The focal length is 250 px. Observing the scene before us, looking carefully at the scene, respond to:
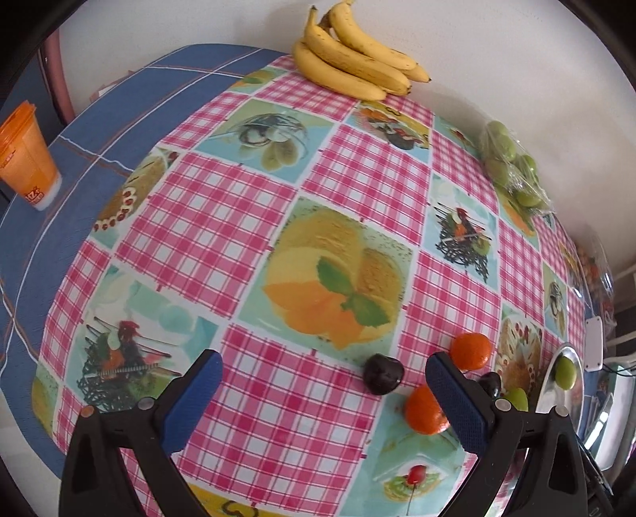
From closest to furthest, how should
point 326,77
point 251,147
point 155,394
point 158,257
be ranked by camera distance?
point 155,394 → point 158,257 → point 251,147 → point 326,77

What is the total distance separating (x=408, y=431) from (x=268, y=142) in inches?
11.42

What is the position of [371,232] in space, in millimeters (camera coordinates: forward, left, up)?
(205, -43, 42)

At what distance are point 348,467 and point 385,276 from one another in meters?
0.154

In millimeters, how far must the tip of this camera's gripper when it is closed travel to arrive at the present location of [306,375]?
41

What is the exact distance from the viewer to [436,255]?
0.710ft

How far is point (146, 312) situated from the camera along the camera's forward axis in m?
0.142

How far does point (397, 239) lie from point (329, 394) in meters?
0.142

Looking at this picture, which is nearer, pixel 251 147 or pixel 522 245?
pixel 251 147

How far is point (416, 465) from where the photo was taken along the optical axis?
0.485 feet

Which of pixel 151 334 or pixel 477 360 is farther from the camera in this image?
pixel 477 360

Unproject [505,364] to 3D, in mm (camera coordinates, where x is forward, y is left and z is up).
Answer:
(200, -200, -92)

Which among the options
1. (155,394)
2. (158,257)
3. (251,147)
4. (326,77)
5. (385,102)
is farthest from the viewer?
(385,102)

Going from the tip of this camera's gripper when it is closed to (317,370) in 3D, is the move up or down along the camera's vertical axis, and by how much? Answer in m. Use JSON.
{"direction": "down", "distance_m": 0.027}

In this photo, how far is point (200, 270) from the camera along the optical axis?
6.37 inches

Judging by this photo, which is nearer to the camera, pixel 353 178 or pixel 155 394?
pixel 155 394

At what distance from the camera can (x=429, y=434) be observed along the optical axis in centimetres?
13.7

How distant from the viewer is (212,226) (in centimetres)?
17.6

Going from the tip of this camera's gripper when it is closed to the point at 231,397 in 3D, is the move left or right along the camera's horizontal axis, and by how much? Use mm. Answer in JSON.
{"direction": "left", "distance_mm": 60}

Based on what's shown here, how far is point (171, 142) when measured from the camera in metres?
0.190

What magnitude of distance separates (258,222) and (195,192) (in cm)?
6.7

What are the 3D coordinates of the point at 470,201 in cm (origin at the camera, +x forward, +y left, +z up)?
(25.8, -18.7, 9.9)

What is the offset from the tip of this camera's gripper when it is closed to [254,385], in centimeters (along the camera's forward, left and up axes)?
(1.6, 4.4, -3.5)

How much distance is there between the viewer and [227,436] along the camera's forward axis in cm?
12.9

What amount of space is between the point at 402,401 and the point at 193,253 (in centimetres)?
19.4

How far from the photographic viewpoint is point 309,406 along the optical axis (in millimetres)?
150

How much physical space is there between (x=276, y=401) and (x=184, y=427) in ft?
0.290
